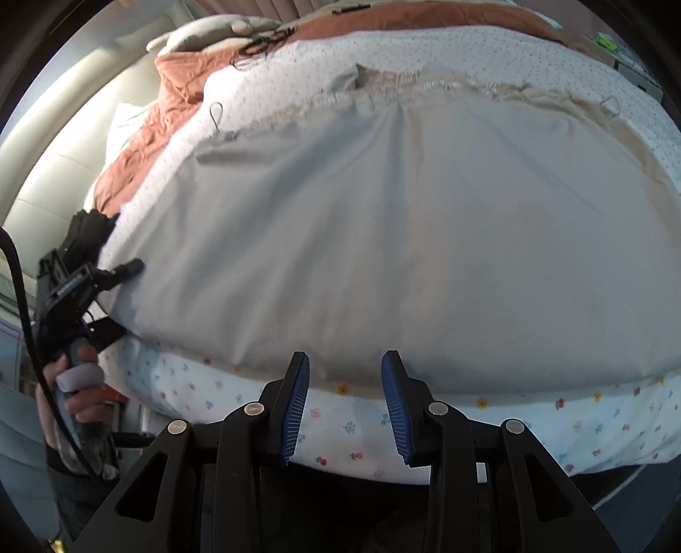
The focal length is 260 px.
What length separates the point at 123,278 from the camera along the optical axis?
0.173 m

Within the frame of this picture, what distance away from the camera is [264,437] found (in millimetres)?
62

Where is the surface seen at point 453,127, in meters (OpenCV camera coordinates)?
(0.095, -0.143, 0.180)

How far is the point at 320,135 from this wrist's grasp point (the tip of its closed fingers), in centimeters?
21.2

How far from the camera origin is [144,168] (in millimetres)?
498

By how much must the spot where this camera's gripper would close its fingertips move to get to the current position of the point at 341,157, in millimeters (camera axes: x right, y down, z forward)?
(-2, -148, 67)

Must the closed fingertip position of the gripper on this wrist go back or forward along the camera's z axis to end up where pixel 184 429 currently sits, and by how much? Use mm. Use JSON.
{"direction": "back", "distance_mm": 72}

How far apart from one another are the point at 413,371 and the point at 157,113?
1.113m

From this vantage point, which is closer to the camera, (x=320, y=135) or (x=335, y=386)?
(x=335, y=386)

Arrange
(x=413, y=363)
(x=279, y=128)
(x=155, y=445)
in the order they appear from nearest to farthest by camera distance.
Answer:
(x=155, y=445)
(x=413, y=363)
(x=279, y=128)

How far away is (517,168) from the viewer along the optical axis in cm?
14.2

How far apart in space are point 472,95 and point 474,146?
10.9 cm

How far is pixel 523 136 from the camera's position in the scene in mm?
153

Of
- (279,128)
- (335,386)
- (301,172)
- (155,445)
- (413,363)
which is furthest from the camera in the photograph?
(279,128)

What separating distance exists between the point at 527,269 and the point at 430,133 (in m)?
0.142

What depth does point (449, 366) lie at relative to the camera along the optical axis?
0.326ft

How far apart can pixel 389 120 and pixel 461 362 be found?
225 mm

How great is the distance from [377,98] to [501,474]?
328mm

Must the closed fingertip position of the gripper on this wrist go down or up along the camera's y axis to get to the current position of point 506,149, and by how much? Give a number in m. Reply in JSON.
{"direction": "up", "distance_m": 0.147}

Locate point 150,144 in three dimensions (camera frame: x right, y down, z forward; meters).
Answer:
(-0.571, -0.441, 0.533)

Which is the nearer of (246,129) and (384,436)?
(384,436)

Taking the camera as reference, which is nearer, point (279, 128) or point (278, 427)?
point (278, 427)

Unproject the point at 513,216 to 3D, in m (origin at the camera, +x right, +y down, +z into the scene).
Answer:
(0.102, -0.046, 0.129)

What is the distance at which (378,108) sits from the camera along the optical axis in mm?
229

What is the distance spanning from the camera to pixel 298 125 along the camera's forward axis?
25.2 centimetres

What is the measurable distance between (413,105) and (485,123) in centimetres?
8.1

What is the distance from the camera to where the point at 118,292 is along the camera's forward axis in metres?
0.193
